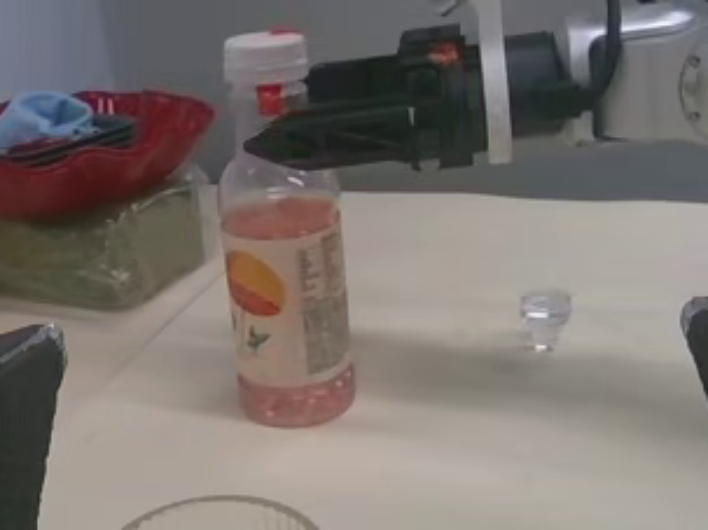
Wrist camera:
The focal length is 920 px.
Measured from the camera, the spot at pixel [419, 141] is 0.41 m away.
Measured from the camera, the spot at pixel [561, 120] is 0.42 m away.
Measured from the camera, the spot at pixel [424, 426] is 0.47 m away.
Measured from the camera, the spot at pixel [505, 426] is 0.46 m away.
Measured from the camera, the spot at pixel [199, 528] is 0.27 m away.
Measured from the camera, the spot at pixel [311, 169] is 0.43 m away.
